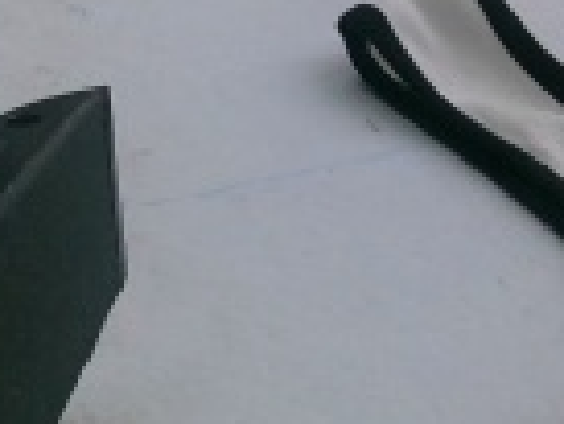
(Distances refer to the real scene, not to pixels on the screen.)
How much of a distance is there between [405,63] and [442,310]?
3.40 inches

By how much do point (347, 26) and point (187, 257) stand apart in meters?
0.097

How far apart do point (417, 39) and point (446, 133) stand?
0.173ft

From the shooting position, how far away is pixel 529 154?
0.762ft

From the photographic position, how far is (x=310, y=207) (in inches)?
8.15

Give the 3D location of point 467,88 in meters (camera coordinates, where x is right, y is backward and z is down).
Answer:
(0.055, -0.257, -0.036)

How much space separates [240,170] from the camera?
21.4 centimetres

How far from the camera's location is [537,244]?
0.672ft

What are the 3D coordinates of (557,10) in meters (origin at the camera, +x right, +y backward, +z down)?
(0.099, -0.307, -0.072)

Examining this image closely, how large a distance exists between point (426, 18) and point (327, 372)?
153 mm

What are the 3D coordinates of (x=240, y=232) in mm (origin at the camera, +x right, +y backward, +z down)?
(-8, -198, 4)

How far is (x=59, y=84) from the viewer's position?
235 millimetres

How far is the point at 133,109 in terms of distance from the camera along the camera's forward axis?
0.230 metres

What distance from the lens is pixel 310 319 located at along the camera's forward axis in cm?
18.0

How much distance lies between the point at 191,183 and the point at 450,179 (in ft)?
0.210

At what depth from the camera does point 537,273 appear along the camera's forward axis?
0.197 metres

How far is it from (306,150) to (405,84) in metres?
0.041

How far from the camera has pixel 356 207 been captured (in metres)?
0.209
